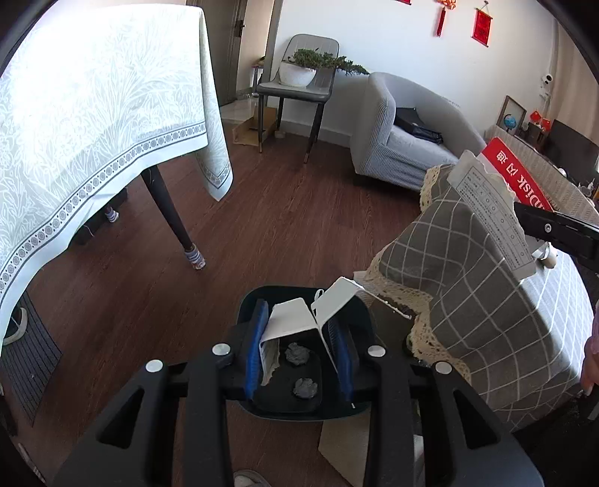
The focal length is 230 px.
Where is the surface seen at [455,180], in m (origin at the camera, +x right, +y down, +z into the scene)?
(0.228, -0.099, 0.265)

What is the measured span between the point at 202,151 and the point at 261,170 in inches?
31.26

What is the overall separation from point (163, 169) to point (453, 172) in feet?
4.381

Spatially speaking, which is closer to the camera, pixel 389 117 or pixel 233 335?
pixel 233 335

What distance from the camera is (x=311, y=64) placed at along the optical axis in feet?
3.056

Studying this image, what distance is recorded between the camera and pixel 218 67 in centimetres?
172.4

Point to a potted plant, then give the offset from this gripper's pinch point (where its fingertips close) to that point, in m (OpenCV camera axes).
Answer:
(299, 70), offset (0.011, -1.036, 0.887)

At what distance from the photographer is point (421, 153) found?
3.090 feet

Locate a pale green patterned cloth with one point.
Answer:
[93,130]

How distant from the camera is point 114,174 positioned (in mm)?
237

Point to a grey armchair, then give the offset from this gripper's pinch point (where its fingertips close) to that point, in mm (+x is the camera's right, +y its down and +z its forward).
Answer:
(397,130), offset (512, -637, 856)

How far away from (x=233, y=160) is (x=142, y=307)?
95.6 centimetres

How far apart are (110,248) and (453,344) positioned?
40.89 inches

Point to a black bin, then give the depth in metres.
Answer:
(359, 318), 0.394 metres

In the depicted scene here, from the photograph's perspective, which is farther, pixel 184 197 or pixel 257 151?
pixel 257 151

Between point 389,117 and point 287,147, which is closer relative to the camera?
point 389,117

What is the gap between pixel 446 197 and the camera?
10.30 inches

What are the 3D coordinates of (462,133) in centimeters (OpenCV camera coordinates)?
(94.4, -65.8, 93.9)

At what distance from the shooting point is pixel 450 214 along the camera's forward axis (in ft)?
0.791

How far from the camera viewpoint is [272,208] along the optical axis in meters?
0.974

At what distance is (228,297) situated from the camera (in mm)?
662

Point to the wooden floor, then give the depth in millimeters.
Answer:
[262,224], 896 millimeters
